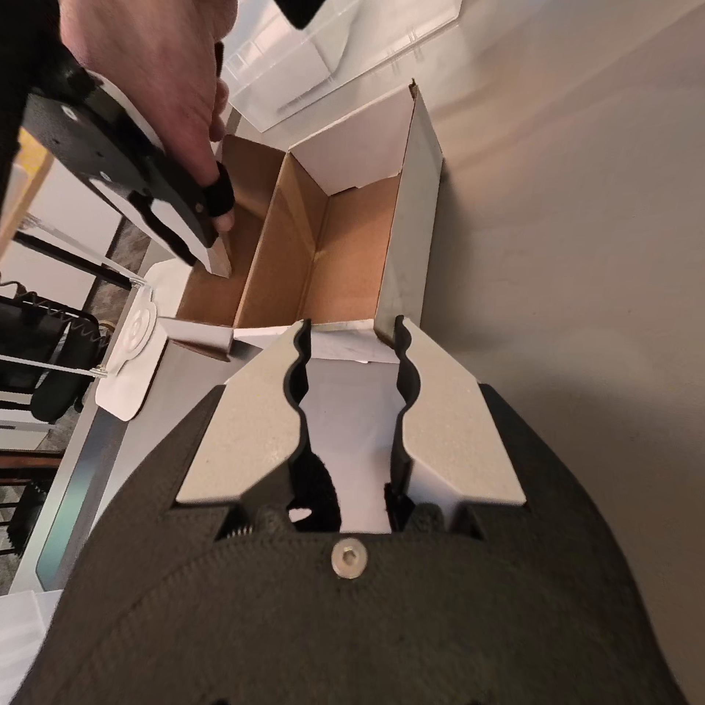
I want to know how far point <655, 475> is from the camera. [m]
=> Around 0.11 meters
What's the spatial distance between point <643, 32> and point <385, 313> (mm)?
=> Around 208 millimeters
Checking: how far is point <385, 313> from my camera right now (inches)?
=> Around 6 inches
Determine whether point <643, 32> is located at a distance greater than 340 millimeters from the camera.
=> No
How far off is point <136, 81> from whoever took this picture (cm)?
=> Around 14 centimeters
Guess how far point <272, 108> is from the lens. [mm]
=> Around 362 millimeters
